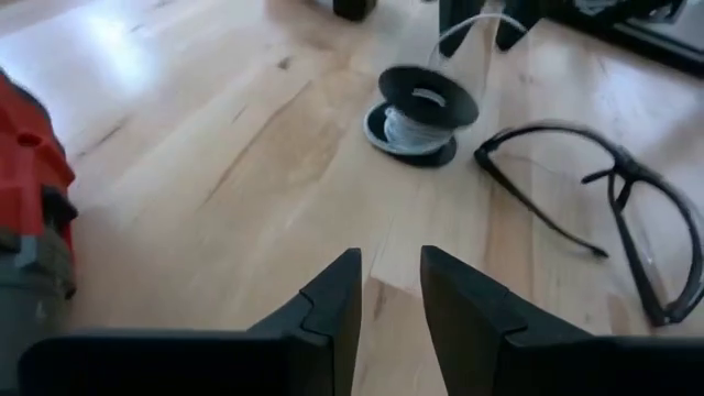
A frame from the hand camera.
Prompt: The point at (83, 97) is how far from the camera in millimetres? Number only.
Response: 205

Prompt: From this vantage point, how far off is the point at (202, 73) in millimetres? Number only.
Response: 245

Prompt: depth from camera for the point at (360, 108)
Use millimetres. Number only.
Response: 261

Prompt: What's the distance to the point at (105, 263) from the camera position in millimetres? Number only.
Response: 150

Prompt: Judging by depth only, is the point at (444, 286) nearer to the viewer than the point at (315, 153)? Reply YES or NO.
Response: YES.

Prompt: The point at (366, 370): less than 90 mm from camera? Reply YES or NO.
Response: NO.

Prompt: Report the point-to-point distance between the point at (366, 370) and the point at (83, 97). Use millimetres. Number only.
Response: 217

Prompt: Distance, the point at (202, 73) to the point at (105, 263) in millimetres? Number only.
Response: 149

